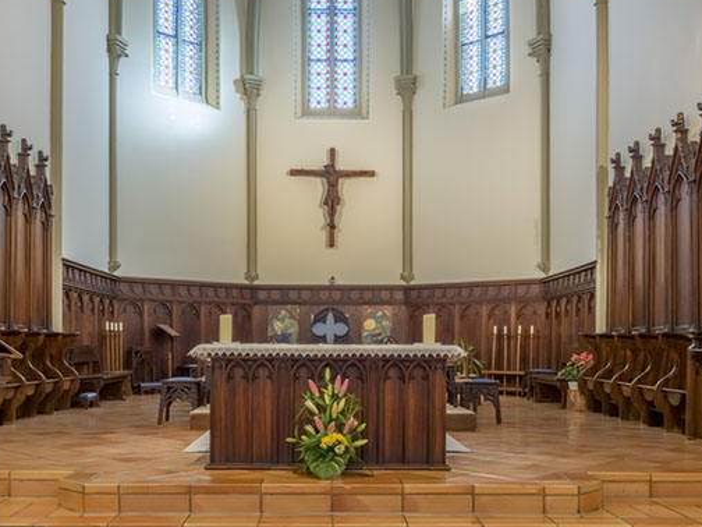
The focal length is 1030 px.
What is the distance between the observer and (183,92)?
17.1 m

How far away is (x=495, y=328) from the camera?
53.4ft

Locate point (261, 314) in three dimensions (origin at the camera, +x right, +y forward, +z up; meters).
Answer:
(-1.56, 17.93, -0.88)

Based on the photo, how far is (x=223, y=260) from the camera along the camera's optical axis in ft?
57.9

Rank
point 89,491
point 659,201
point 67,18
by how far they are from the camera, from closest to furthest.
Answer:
point 89,491
point 659,201
point 67,18

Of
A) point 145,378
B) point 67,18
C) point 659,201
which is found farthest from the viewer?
point 145,378

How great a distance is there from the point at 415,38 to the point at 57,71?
726 cm

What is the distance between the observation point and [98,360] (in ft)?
46.5

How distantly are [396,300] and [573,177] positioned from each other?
4.46 meters

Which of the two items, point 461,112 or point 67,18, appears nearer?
point 67,18

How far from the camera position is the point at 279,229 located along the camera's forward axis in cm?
1819

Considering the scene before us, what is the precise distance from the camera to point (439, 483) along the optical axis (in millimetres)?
7011

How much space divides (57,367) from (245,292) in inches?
225

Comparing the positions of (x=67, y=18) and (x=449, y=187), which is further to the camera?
(x=449, y=187)

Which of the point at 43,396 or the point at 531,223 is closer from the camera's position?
the point at 43,396

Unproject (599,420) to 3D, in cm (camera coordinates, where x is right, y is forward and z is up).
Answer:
(279, 1169, -176)

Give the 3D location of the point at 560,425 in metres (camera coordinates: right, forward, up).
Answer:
(2.21, 10.97, -1.71)

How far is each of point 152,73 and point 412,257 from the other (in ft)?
17.7

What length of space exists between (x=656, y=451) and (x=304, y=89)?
37.0ft

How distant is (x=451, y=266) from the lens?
57.4 ft

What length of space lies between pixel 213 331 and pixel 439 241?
13.5ft

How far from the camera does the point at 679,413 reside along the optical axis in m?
10.1

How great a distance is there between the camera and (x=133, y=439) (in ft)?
30.8
